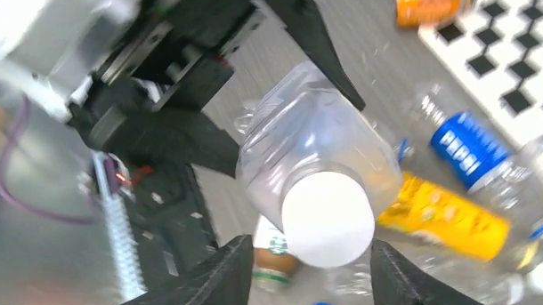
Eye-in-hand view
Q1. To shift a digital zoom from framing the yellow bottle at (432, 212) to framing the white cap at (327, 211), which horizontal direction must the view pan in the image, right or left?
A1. left

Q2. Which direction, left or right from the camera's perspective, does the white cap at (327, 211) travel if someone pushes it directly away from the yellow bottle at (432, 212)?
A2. left

